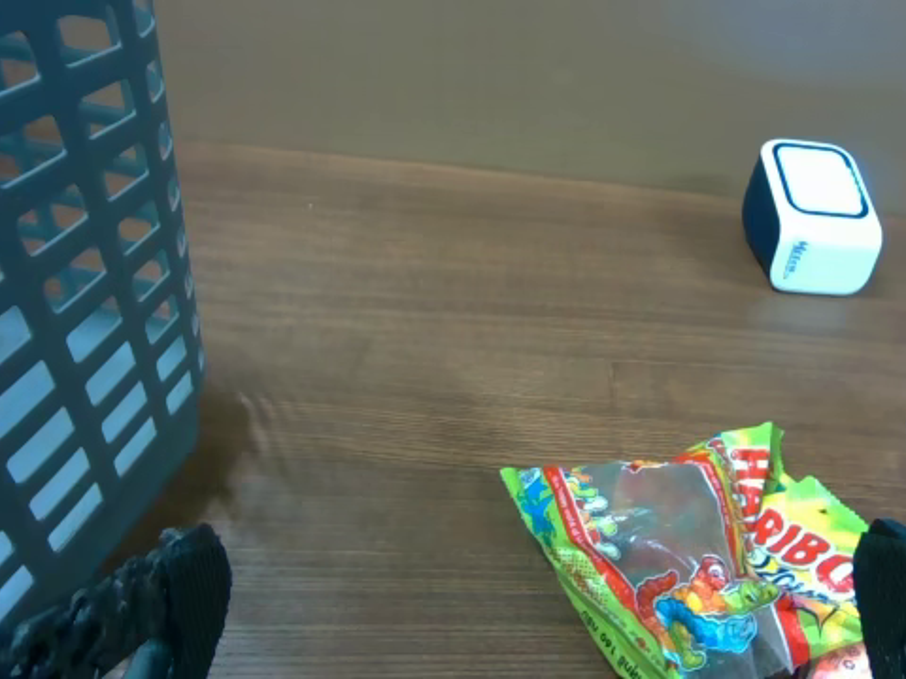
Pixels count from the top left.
**Compared to the Haribo bag seen at <697, 546>, which way vertically is the white barcode scanner in the image, down or up?**
up

**In this gripper camera view, is the white barcode scanner too wide to fit between fingers that open to 0.2m?**
nope

**Judging by depth from the camera, is the Haribo bag seen at <697, 546> farther or closer than the white barcode scanner?**
closer

